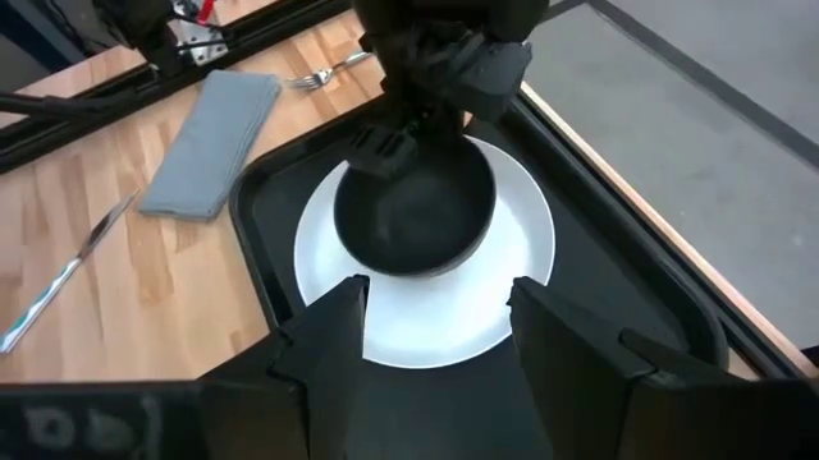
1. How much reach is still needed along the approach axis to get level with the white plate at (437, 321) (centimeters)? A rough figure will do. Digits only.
25
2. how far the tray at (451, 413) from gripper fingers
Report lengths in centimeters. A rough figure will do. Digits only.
29
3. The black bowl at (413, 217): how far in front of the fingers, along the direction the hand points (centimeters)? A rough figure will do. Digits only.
31
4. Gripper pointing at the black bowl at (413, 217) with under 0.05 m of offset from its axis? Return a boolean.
false
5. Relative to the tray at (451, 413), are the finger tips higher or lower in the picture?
higher
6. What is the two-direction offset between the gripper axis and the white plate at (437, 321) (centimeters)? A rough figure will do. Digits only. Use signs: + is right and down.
[2, 17]
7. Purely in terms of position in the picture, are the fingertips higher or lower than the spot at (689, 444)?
higher
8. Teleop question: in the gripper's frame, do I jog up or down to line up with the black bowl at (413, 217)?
down
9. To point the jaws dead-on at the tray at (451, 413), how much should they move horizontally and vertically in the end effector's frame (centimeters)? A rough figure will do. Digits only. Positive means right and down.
[3, 22]
